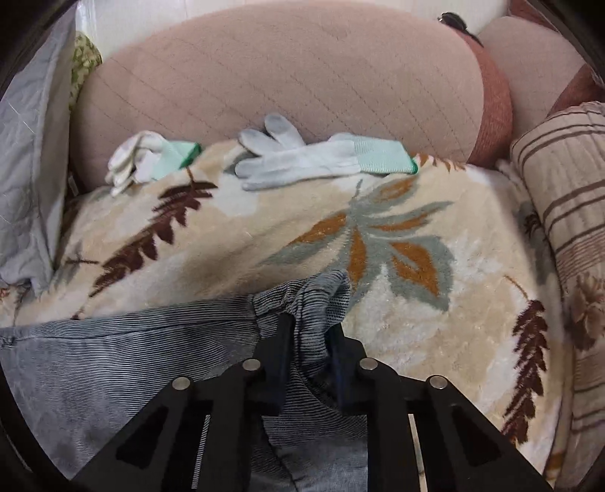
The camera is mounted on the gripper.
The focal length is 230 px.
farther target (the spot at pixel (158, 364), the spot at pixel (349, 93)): The spot at pixel (349, 93)
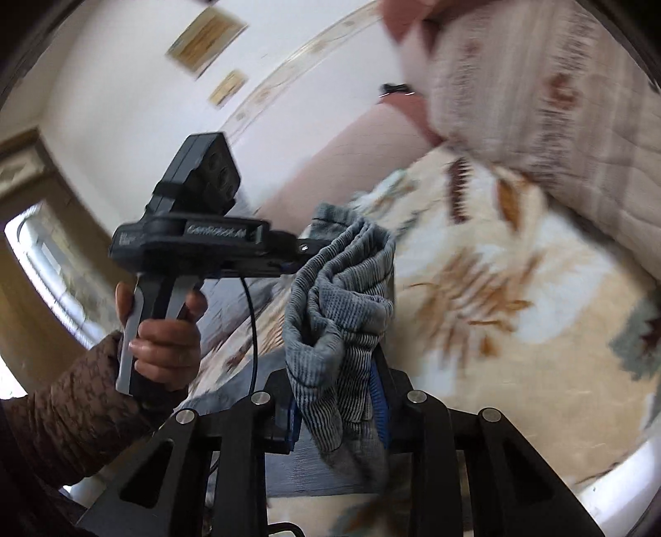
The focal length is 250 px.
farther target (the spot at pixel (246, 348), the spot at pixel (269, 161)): The spot at pixel (269, 161)
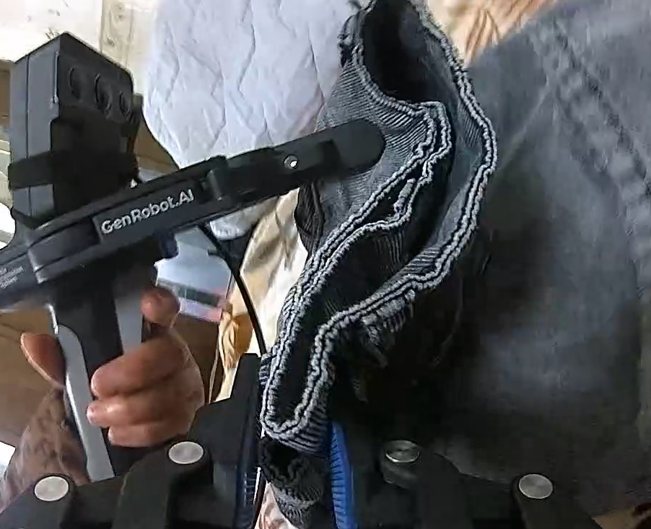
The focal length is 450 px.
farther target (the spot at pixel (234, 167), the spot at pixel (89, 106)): The spot at pixel (89, 106)
